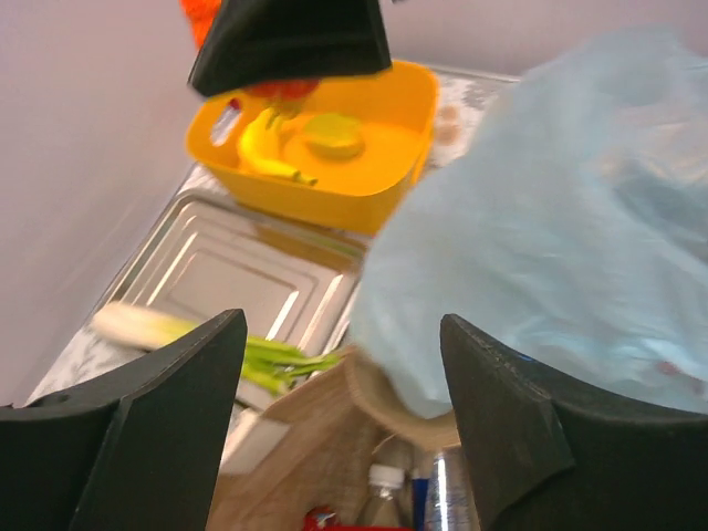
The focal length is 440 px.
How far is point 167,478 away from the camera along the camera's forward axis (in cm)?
8.7

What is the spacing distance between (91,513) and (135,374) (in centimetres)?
2.8

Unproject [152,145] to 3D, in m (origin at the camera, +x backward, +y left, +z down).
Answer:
(-0.659, 0.295, -0.190)

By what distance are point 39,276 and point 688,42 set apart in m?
0.89

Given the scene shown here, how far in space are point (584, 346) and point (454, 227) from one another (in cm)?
9.6

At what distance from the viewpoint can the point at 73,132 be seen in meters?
0.55

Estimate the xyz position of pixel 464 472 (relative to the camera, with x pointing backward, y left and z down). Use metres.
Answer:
(-0.404, -0.111, 0.191)

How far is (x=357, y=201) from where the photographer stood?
48.3 centimetres

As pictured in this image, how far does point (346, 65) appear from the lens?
0.17 m

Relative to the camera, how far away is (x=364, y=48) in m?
0.16

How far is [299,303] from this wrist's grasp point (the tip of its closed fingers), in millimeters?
416

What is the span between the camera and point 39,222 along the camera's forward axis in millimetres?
550

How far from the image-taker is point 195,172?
2.333 ft

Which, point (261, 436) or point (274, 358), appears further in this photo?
point (274, 358)

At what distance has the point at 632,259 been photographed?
0.20 metres

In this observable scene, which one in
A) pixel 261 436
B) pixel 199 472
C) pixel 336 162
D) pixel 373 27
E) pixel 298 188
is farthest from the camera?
pixel 336 162

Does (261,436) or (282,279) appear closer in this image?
(261,436)

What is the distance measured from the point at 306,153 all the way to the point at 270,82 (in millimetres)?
495

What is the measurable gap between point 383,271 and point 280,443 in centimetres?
13.3

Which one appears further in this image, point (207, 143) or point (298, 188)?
point (207, 143)

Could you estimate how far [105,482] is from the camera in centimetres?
6.5

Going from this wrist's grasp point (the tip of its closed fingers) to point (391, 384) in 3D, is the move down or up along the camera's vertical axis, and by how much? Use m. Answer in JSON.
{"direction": "down", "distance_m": 0.064}

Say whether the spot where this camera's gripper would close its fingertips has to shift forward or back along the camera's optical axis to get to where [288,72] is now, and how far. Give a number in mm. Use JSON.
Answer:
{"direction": "forward", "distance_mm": 22}

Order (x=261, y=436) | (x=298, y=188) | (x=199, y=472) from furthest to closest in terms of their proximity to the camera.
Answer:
(x=298, y=188) → (x=261, y=436) → (x=199, y=472)

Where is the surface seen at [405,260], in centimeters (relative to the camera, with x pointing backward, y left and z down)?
(-29.5, -4.1, -0.6)

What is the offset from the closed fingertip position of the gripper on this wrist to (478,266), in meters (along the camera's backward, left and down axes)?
(-0.106, -0.080, -0.020)

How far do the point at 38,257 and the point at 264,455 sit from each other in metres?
0.48
